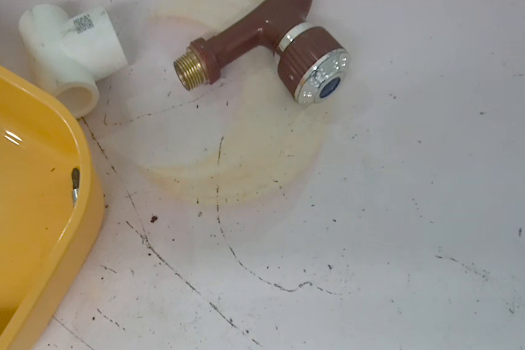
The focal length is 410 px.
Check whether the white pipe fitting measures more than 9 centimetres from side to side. Nope.
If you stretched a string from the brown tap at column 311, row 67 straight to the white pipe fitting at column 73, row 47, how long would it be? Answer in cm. 14.3 centimetres.
